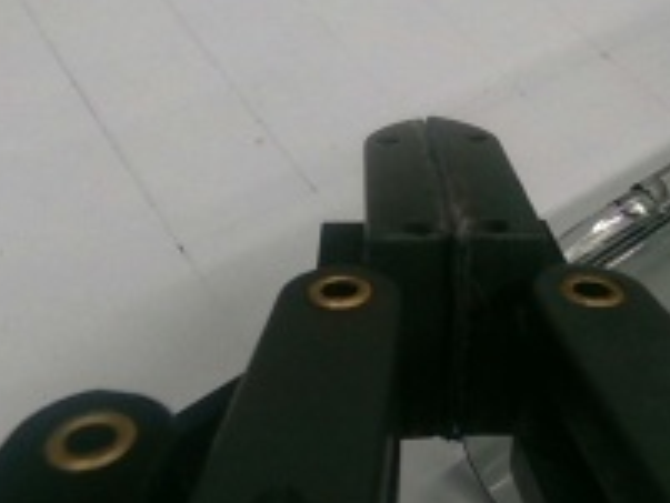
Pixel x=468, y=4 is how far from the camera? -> 19.3 cm
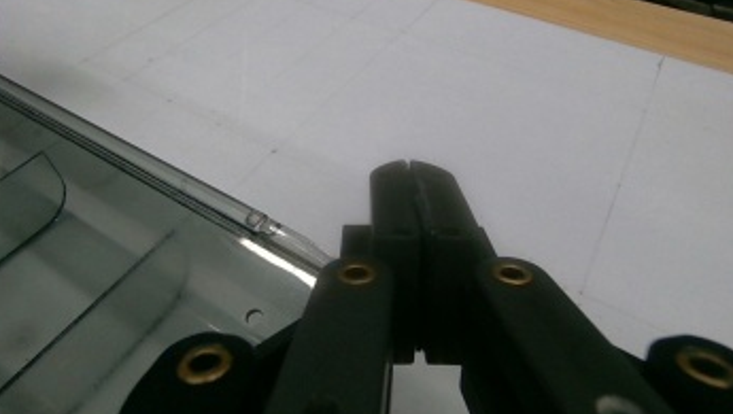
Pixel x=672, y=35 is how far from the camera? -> 26.0 cm
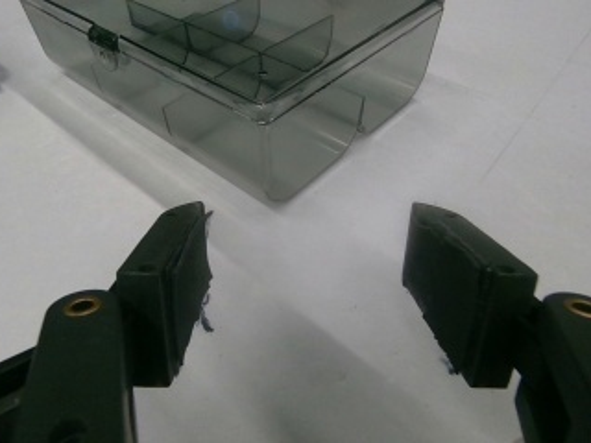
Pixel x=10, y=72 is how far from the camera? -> 23.9 cm
